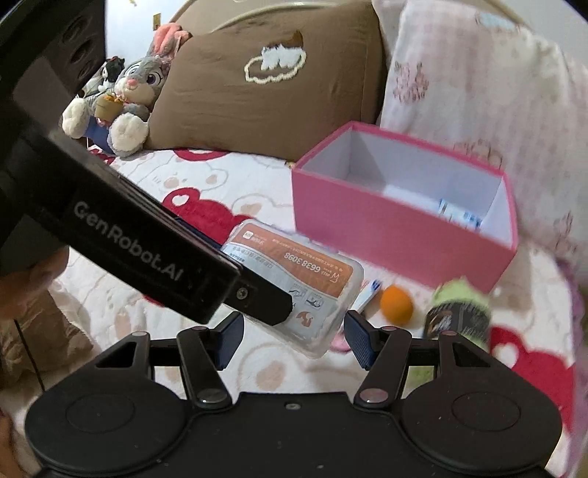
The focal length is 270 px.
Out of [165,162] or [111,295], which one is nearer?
[111,295]

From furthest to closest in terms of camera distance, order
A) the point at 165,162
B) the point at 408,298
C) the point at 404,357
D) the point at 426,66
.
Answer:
the point at 165,162, the point at 426,66, the point at 408,298, the point at 404,357

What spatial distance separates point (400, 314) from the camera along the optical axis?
261mm

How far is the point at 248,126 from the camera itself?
1.720 feet

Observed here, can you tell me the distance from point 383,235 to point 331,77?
306 millimetres

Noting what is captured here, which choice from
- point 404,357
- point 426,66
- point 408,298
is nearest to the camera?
point 404,357

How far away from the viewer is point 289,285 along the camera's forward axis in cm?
12.9

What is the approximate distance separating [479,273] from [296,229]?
0.248m

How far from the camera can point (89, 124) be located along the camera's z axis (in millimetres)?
588

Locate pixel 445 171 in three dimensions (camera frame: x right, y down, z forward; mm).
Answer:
(249, -137, 382)

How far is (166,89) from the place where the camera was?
60.2 centimetres

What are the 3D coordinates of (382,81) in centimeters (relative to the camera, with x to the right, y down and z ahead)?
(16.2, -31.2, 40.0)

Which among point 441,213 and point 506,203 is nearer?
point 506,203

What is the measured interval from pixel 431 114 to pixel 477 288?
27.8cm

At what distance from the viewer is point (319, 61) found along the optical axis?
1.302 feet

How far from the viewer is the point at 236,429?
0.048 metres

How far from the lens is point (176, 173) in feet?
1.820

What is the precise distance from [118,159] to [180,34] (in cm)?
45.7

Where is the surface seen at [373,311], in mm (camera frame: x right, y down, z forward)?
(89, 61, 287)

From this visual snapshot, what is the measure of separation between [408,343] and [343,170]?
41.7 cm

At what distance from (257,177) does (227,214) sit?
11.3cm

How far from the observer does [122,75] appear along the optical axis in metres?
0.597
